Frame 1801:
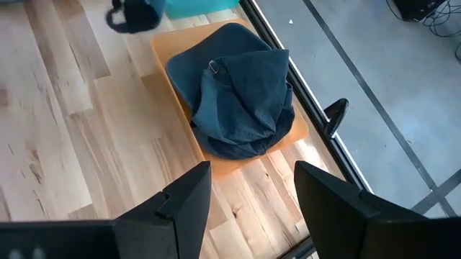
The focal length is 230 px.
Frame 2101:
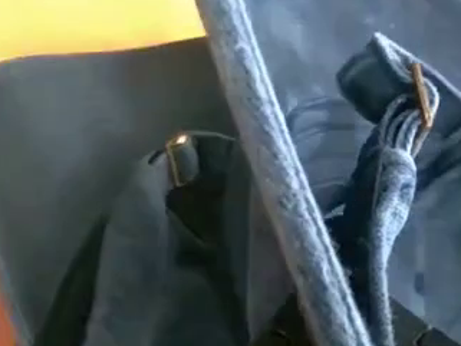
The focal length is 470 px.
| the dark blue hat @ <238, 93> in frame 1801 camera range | 0.399 m. |
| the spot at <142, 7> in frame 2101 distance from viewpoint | 0.234 m. |
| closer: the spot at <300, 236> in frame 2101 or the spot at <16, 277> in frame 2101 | The spot at <300, 236> in frame 2101. |
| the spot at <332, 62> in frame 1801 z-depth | 1.799 m. |
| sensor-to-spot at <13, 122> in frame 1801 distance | 0.341 m. |
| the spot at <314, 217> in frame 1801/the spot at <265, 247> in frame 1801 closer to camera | The spot at <314, 217> in frame 1801. |
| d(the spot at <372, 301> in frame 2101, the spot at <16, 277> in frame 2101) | 0.126 m. |
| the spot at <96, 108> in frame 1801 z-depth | 0.380 m. |
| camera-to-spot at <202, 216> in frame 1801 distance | 0.087 m. |
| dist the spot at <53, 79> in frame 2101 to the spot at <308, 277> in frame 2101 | 0.153 m. |
